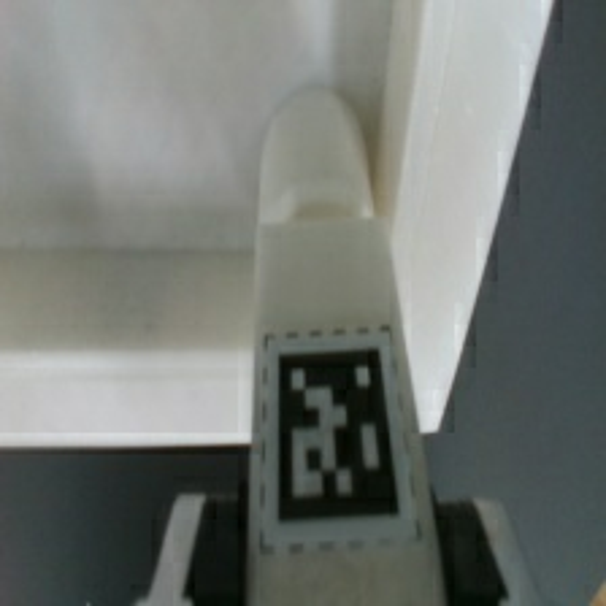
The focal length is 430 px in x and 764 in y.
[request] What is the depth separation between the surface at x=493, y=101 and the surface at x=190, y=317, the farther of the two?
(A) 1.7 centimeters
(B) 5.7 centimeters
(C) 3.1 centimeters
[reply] C
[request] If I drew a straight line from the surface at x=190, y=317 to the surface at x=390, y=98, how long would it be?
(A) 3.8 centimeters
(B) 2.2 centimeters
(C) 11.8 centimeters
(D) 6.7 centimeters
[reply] D
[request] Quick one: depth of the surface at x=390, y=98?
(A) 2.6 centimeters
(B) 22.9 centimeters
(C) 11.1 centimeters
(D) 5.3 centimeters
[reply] C
